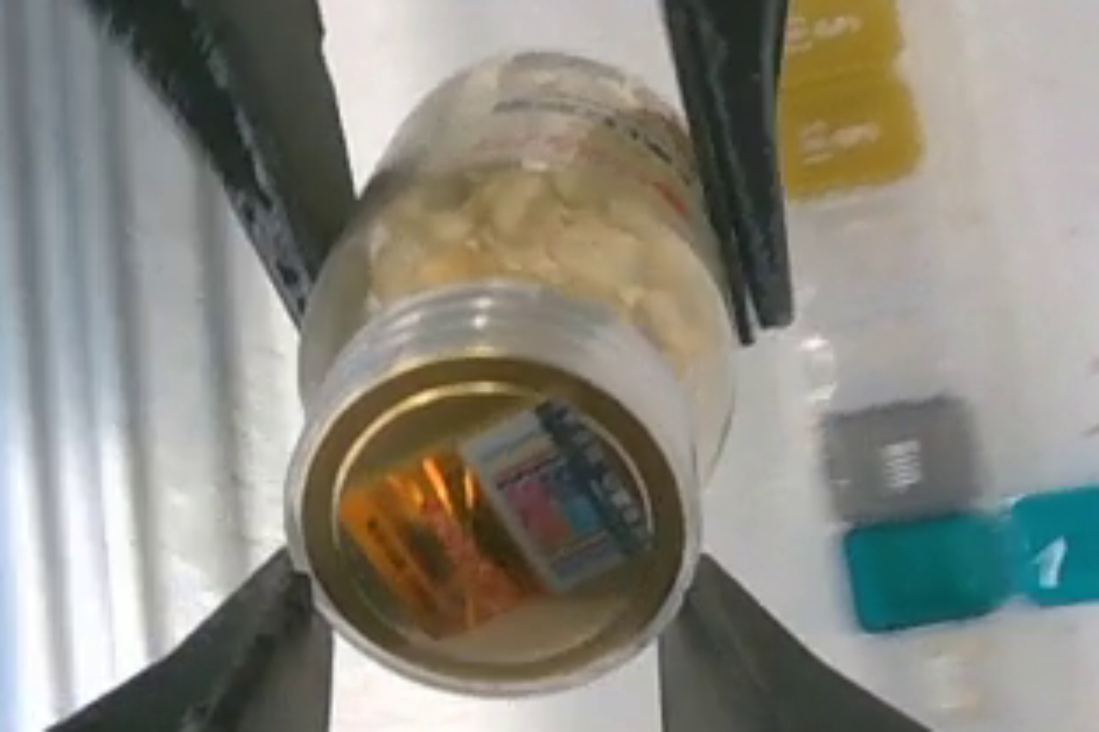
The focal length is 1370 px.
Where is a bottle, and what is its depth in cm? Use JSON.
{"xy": [519, 323], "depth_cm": 12.3}
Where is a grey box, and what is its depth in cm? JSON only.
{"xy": [901, 460], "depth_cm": 34.8}
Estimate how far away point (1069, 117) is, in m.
0.369
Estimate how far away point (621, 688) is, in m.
0.379
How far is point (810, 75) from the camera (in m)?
0.358
